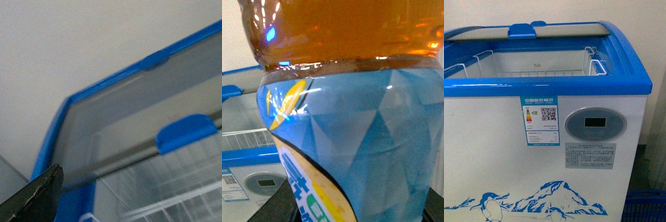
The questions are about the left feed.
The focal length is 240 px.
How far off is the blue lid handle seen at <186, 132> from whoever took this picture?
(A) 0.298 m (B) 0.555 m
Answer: (A)
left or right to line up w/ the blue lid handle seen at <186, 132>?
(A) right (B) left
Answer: (A)
